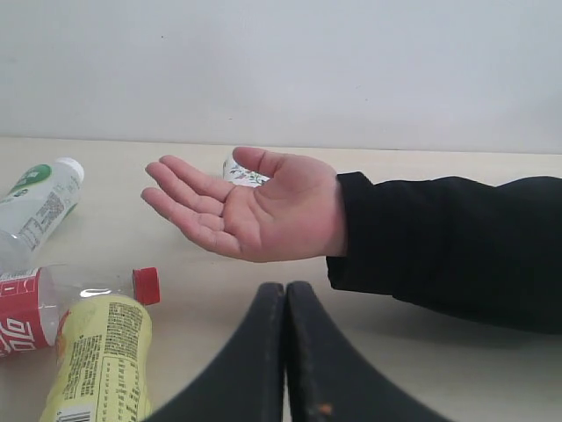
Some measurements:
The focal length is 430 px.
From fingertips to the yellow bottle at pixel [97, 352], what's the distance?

Around 200 mm, I'd say.

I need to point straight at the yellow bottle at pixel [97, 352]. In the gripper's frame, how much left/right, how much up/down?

Shift 113 mm to the left and 113 mm down.

